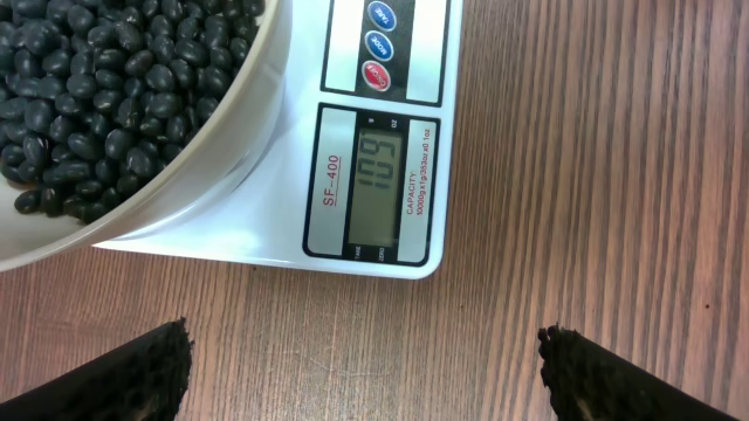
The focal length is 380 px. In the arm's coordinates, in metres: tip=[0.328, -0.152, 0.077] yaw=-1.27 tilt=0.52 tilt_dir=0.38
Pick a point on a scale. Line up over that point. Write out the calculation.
Scale: pixel (336, 205)
Going straight down, the gripper lands at: (382, 294)
Offset right in the image ~ -0.020 m
Offset up in the image ~ 0.041 m
Image right, in the arm's axes = (cos(yaw), sin(yaw)) = (cos(-1.27), sin(-1.27)) = (0.296, -0.955)
Image up, in the arm's axes = (-sin(yaw), cos(yaw)) = (0.955, 0.296)
Move = offset right * image right + offset up * image up = -0.020 * (0.296, -0.955) + 0.041 * (0.955, 0.296) = (0.033, 0.031) m
Target = tip + move = (0.328, -0.152) + (0.033, 0.031) = (0.361, -0.121) m
Distance to move = sqrt(0.033**2 + 0.031**2) = 0.045 m
Lined up before the move (within 0.02 m)? 0.045 >= 0.02, so no
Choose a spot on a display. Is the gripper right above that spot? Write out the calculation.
Display: pixel (378, 144)
Going straight down, the gripper lands at: (382, 294)
Offset right in the image ~ -0.001 m
Offset up in the image ~ 0.067 m
Image right, in the arm's axes = (cos(yaw), sin(yaw)) = (cos(-1.27), sin(-1.27)) = (0.296, -0.955)
Image up, in the arm's axes = (-sin(yaw), cos(yaw)) = (0.955, 0.296)
Move = offset right * image right + offset up * image up = -0.001 * (0.296, -0.955) + 0.067 * (0.955, 0.296) = (0.064, 0.021) m
Target = tip + move = (0.328, -0.152) + (0.064, 0.021) = (0.392, -0.131) m
Distance to move = sqrt(0.064**2 + 0.021**2) = 0.067 m
Lined up (within 0.02 m)? 0.067 >= 0.02, so no
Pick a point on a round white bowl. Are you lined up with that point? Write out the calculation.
Round white bowl: pixel (229, 140)
Going straight down, the gripper lands at: (382, 294)
Offset right in the image ~ -0.037 m
Offset up in the image ~ 0.051 m
Image right, in the arm's axes = (cos(yaw), sin(yaw)) = (cos(-1.27), sin(-1.27)) = (0.296, -0.955)
Image up, in the arm's axes = (-sin(yaw), cos(yaw)) = (0.955, 0.296)
Move = offset right * image right + offset up * image up = -0.037 * (0.296, -0.955) + 0.051 * (0.955, 0.296) = (0.038, 0.050) m
Target = tip + move = (0.328, -0.152) + (0.038, 0.050) = (0.366, -0.102) m
Distance to move = sqrt(0.038**2 + 0.050**2) = 0.063 m
Lined up (within 0.02 m)? 0.063 >= 0.02, so no
